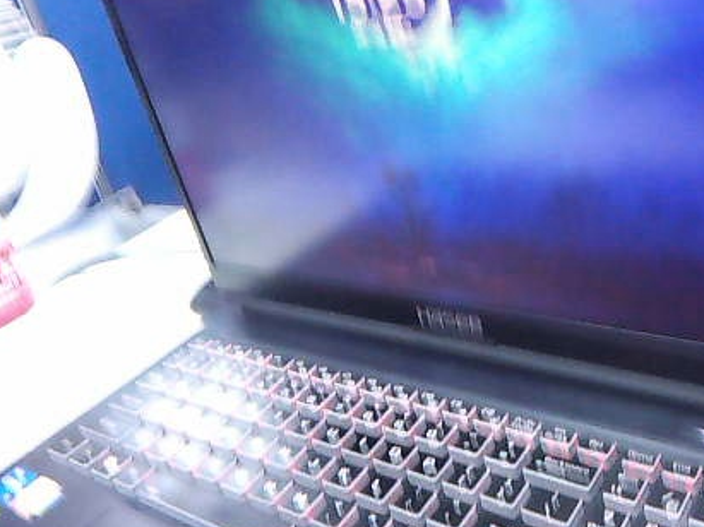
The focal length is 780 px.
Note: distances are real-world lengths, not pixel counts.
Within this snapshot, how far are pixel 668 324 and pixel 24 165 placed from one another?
577 millimetres

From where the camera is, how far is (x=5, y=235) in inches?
20.09

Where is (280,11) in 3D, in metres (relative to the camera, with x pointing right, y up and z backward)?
(-0.030, 0.108, -0.339)

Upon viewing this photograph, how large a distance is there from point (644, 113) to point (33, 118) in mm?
563

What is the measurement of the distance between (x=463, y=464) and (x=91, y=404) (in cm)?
21.9

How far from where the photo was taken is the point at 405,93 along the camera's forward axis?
1.048 feet

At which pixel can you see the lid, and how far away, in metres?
[526,118], 0.289 metres

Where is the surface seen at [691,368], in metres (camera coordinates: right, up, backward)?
(0.136, -0.042, -0.301)

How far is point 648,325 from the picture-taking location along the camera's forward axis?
30.3cm

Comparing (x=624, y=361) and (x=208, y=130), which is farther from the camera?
(x=208, y=130)

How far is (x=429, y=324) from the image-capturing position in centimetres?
38.2

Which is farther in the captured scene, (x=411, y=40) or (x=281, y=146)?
(x=281, y=146)

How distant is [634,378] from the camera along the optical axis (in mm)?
318

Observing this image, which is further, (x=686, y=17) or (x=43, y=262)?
(x=43, y=262)

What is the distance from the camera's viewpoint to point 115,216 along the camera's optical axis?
0.80m

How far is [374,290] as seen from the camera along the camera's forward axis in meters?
0.40

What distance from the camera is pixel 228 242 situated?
45.6 cm

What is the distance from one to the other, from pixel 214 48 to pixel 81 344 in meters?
0.25
